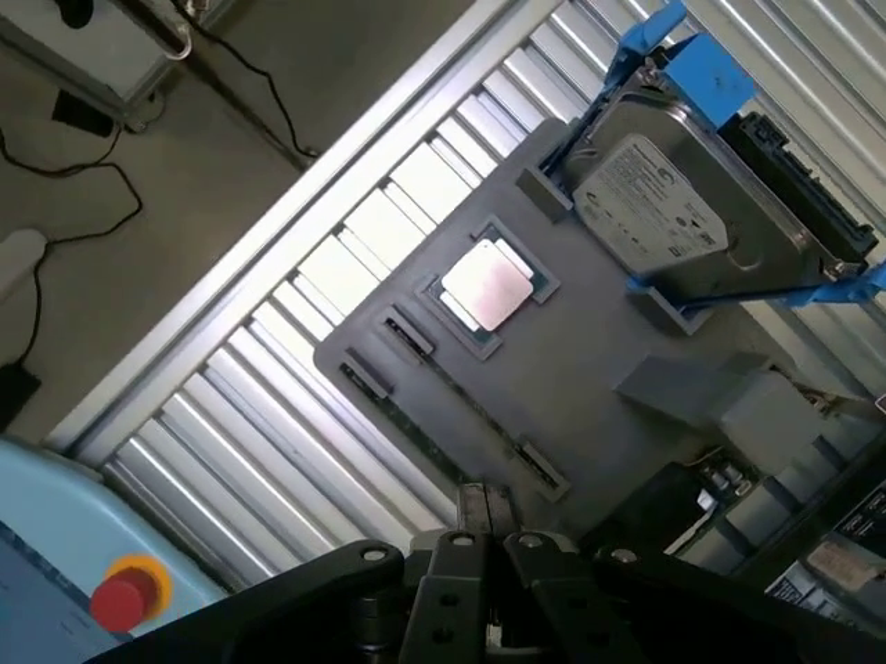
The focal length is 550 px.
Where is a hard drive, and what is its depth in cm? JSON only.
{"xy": [651, 208], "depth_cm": 23.8}
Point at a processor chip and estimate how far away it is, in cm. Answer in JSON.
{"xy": [485, 287], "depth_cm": 31.0}
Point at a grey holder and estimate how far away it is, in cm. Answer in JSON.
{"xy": [595, 334], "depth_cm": 32.5}
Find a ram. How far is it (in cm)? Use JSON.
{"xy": [476, 406], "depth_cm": 32.5}
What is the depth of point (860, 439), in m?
0.333
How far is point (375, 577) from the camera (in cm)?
9.7
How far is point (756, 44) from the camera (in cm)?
32.7
